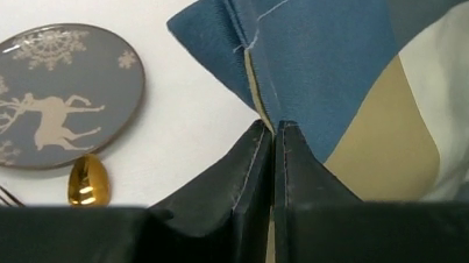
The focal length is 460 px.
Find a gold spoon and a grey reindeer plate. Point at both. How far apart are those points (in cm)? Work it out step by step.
Gold spoon: pixel (90, 179), depth ≈ 47.6 cm
Grey reindeer plate: pixel (54, 93), depth ≈ 55.5 cm
Offset in the image plane ≈ 11.9 cm
Depth offset = 55.5 - 47.6 = 7.9 cm
Straight-line distance = √(offset in the image plane² + depth offset²) = √(11.9² + 7.9²) = 14.3 cm
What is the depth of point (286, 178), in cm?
9.4
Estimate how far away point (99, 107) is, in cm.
54.8
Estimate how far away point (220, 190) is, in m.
0.087
